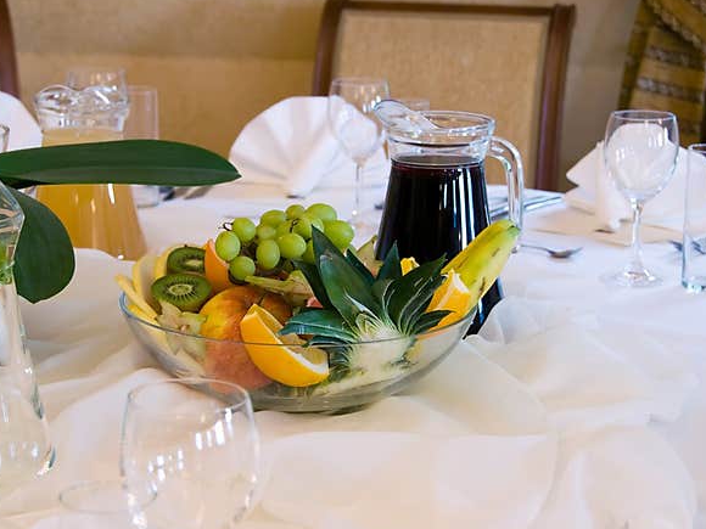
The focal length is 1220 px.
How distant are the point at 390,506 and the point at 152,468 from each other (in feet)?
0.71

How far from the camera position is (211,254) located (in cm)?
103

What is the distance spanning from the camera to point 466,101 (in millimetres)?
2709

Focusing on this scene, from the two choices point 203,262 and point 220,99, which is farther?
point 220,99

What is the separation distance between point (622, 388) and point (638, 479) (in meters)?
0.15

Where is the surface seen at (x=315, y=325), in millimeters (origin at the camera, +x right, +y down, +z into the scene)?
(-27, 44, 871)

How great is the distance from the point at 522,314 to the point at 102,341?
40 centimetres

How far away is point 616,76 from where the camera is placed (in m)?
2.86

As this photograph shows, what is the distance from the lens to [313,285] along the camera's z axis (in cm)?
92

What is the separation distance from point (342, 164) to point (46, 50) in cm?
141

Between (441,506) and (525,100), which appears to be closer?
(441,506)

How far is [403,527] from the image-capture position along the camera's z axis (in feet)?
2.62

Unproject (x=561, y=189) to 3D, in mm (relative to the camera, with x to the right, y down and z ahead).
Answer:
(498, -180, 2935)

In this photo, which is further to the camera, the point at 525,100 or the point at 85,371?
the point at 525,100

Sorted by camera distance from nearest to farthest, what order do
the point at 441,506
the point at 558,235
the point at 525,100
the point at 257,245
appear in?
the point at 441,506, the point at 257,245, the point at 558,235, the point at 525,100

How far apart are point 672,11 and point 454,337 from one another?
6.08 feet

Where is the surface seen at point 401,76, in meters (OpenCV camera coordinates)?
(0.11, -0.42, 2.73)

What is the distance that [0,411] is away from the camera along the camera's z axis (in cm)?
80

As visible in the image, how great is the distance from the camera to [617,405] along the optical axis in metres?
0.94

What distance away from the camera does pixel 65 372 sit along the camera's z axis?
41.2 inches

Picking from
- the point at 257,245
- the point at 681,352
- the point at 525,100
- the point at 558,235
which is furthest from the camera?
the point at 525,100

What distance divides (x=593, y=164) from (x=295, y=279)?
2.93 ft

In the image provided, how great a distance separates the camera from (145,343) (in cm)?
96
